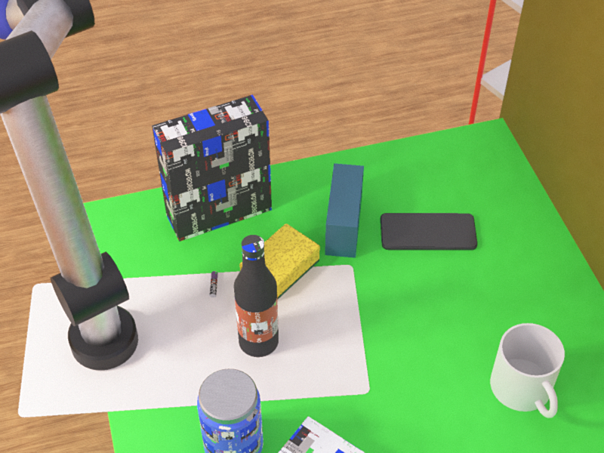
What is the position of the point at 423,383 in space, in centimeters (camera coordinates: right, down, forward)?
(17.6, 22.8, 144.8)

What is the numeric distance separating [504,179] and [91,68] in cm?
167.8

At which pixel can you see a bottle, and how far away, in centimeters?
[256,301], 136.9 centimeters

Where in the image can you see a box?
(214, 166)

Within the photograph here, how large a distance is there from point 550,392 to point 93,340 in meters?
0.64

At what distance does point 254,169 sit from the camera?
156.8 centimetres

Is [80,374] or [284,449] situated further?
[80,374]

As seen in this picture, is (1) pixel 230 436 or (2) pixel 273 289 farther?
(2) pixel 273 289

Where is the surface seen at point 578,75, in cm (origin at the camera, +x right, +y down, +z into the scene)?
(41.1, -22.4, 148.6)

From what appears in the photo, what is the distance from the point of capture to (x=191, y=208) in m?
1.57

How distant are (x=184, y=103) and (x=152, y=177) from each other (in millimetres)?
302

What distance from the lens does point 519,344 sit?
1441mm

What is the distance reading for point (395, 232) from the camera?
1.62 meters

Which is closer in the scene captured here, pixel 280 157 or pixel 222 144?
pixel 222 144

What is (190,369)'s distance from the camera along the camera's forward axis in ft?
4.80

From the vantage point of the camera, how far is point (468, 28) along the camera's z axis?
123.16 inches

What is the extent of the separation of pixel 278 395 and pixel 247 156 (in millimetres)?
368

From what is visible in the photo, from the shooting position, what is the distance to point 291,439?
130.3cm

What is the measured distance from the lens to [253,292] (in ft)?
4.46
